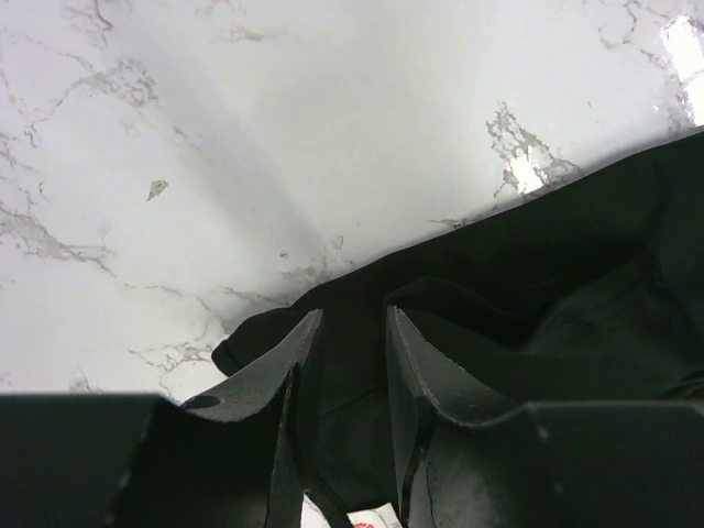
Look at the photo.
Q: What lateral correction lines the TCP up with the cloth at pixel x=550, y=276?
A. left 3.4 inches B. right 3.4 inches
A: B. right 3.4 inches
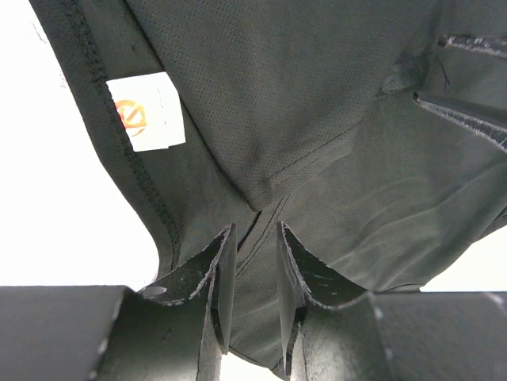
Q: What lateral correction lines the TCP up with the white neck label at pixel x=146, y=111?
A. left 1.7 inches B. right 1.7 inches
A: A. left 1.7 inches
